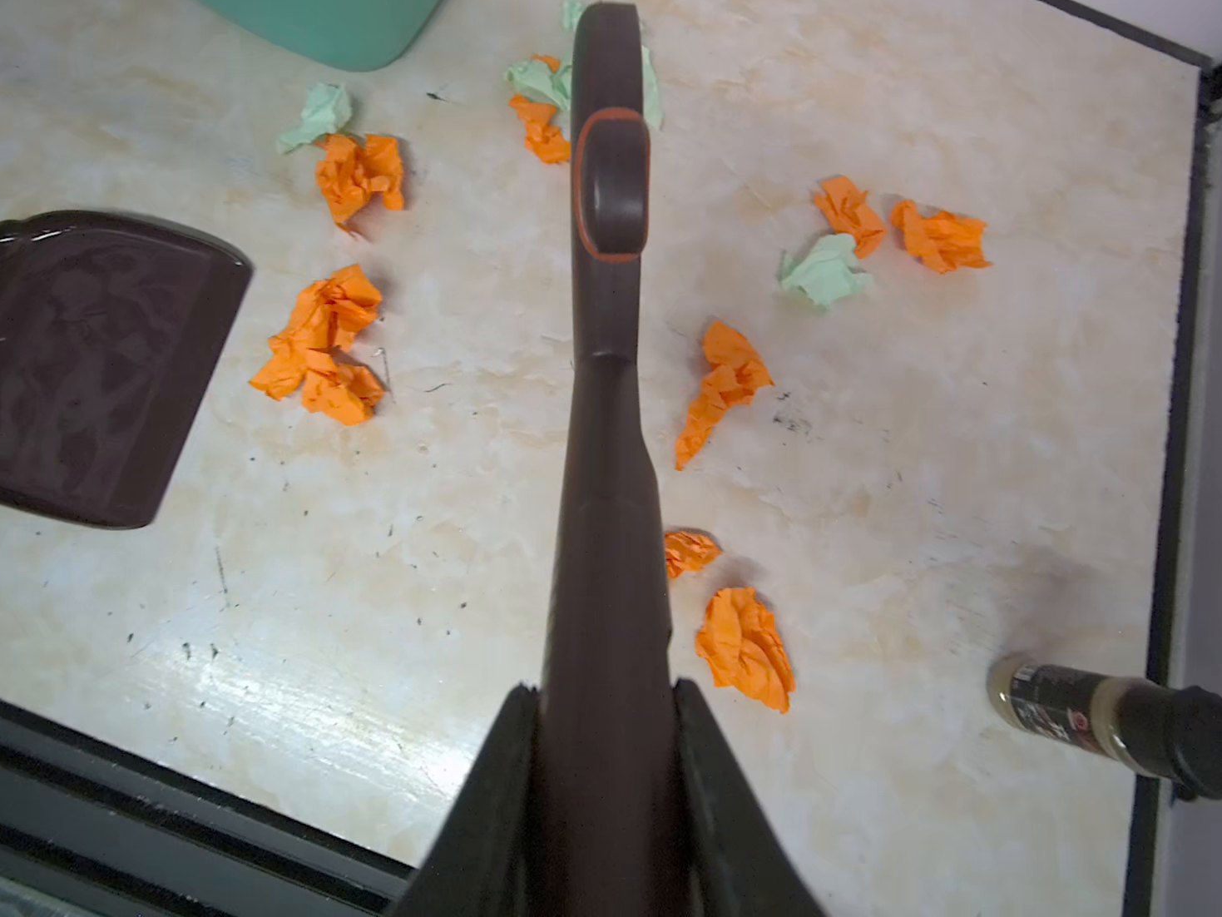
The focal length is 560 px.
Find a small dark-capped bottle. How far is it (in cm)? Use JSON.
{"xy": [1177, 735], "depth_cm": 24.6}
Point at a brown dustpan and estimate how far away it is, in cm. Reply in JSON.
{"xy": [46, 405], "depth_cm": 32.4}
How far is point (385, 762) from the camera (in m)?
0.304
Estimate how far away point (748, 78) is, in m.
0.426
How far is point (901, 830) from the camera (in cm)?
32.1
